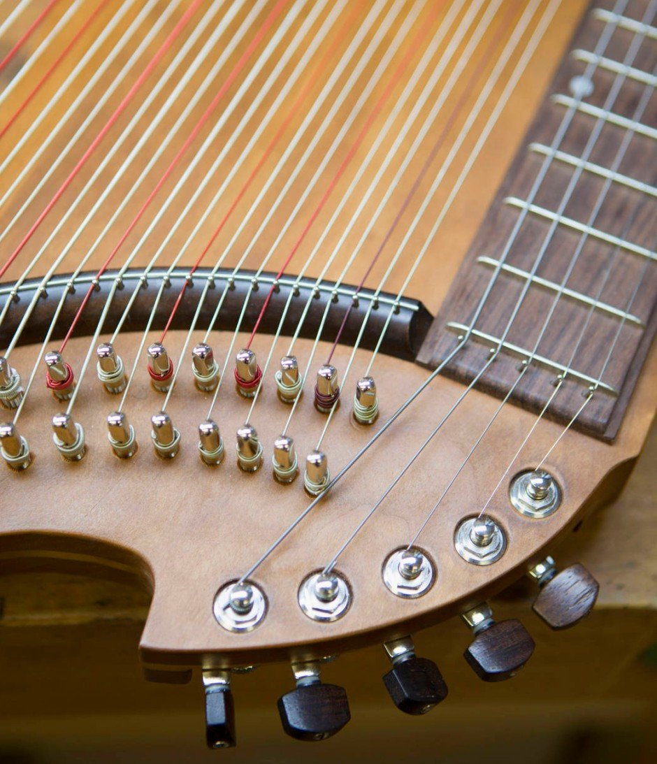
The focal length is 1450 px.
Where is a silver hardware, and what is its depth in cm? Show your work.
Location: (535, 494)
Edges: (510, 486), (560, 502)
Span in pixels = √((560 − 510)² + (502 − 486)²) = 52 px
True span ≈ 1.5 cm
Depth = focal length × true span / span in pixels = 1450 × 1.5 / 52 = 41.8 cm
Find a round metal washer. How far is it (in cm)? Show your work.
Location: (407, 583)
Edges: (384, 568), (432, 584)
Span in pixels = √((432 − 384)² + (584 − 568)²) = 51 px
True span ≈ 1.4 cm
Depth = focal length × true span / span in pixels = 1450 × 1.4 / 51 = 39.8 cm
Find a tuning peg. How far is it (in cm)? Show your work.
Location: (495, 645)
Edges: (473, 608), (514, 674)
Span in pixels = √((514 − 473)² + (674 − 608)²) = 78 px
True span ≈ 2.1 cm
Depth = focal length × true span / span in pixels = 1450 × 2.1 / 78 = 39.0 cm
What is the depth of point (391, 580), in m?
0.387
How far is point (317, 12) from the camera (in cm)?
51.1
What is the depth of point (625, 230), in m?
0.468
